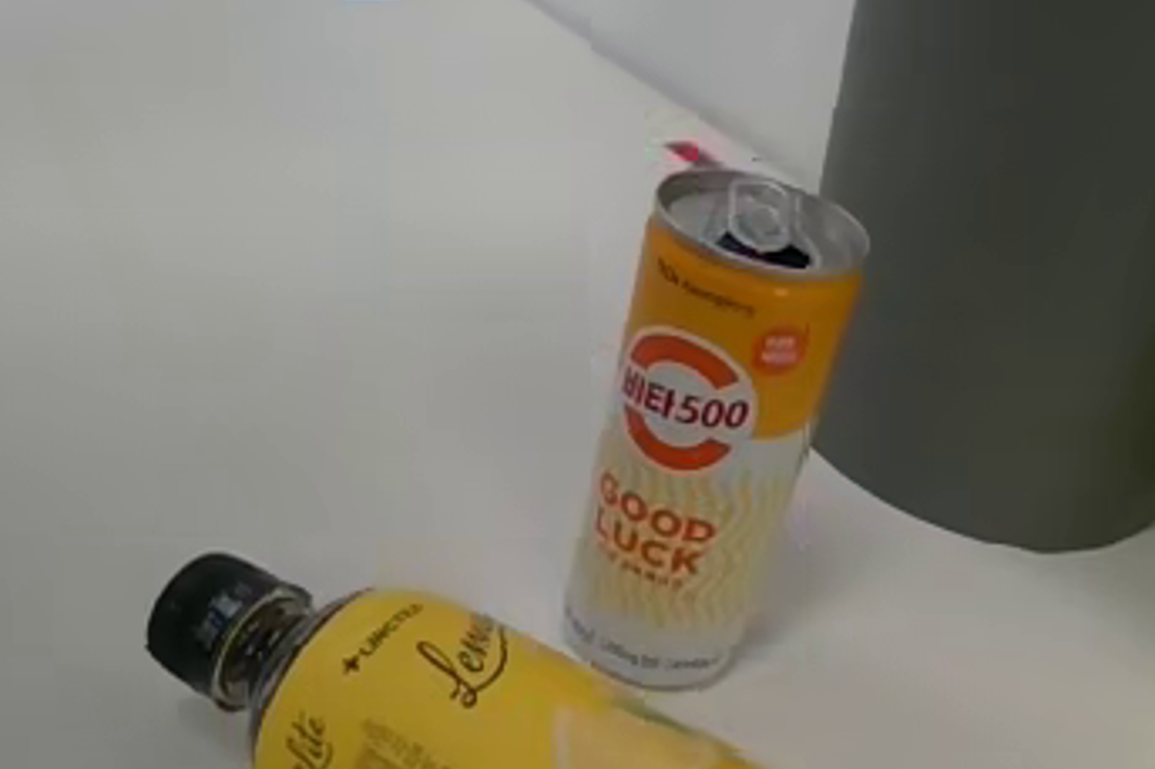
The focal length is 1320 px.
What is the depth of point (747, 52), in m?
0.695
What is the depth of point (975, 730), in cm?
38.9
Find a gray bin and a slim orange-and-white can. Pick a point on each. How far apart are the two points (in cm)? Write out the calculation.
Gray bin: at (1089, 92), depth ~ 36.4 cm
Slim orange-and-white can: at (736, 317), depth ~ 29.6 cm
Difference in the image plane ~ 12.2 cm
Depth difference = 36.4 - 29.6 = 6.8 cm
Straight-line distance = sqrt(difference in the image plane**2 + depth difference**2) = sqrt(12.2**2 + 6.8**2) = 14.0 cm
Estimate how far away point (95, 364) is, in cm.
42.3
